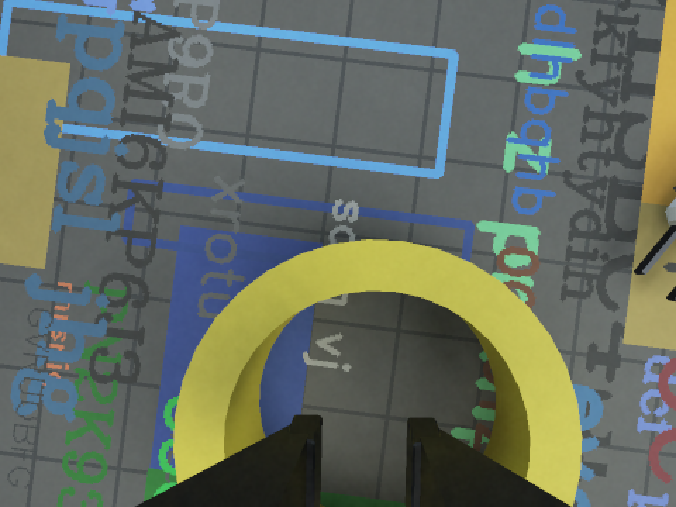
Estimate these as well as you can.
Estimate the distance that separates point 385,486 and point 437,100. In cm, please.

12.5 centimeters

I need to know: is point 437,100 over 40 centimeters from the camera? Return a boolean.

false

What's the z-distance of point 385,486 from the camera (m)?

0.210 meters

